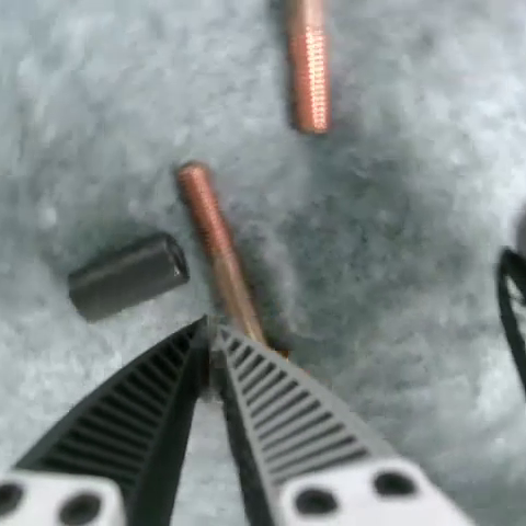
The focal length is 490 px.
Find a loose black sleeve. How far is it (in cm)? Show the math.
Position in the image: (126, 277)
Edge pixels: (72, 299), (183, 253)
Span in the image = sqrt((183 - 72)^2 + (299 - 253)^2) = 120 px
Actual span: about 3.7 cm
Distance from the camera = focal length * actual span / span in the image = 490 * 3.7 / 120 = 15.1 cm
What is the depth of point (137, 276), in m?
0.148
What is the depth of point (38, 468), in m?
0.081
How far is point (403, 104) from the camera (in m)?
0.142
